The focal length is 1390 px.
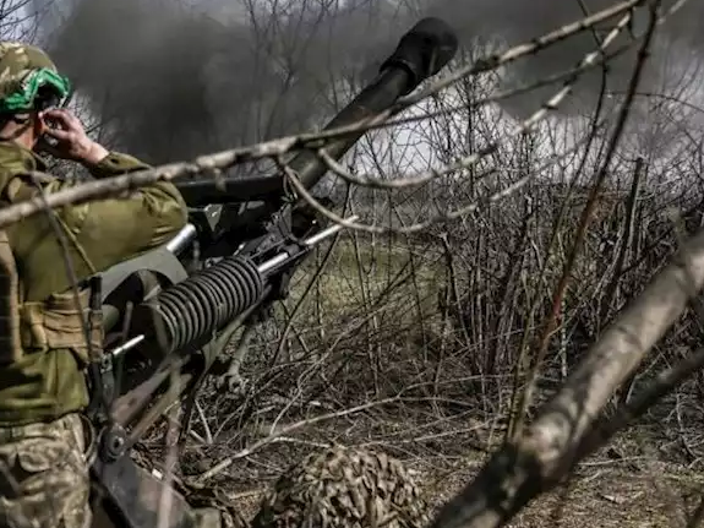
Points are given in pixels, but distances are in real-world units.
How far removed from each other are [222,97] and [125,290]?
447cm

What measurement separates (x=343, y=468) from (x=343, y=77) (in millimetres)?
4416

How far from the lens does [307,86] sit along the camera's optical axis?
8.21 metres

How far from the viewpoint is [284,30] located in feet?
27.0

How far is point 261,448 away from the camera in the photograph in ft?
22.5

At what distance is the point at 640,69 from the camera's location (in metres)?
1.38

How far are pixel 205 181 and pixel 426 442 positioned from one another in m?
3.52

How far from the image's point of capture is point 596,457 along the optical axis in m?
7.33

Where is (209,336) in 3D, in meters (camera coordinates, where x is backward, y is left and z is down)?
(-4.11, 0.42, 0.21)

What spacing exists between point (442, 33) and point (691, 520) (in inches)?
133

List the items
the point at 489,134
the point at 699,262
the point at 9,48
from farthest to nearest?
the point at 489,134 → the point at 9,48 → the point at 699,262

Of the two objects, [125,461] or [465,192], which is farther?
[465,192]

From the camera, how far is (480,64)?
4.94ft

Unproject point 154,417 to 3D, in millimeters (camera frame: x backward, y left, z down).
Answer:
(-4155, 590, 457)

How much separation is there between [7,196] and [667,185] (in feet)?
19.2

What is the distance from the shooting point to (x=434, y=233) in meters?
8.16

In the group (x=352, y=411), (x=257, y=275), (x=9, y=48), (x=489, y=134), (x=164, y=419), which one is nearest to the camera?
(x=9, y=48)

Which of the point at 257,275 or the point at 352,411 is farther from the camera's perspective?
the point at 352,411

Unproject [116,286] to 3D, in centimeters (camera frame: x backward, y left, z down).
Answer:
(-390, 66, 6)

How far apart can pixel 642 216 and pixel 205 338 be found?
16.1ft

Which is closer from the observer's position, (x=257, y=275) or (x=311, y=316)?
(x=257, y=275)

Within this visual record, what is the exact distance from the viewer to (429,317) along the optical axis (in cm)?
829

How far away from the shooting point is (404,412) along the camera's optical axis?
7973 mm
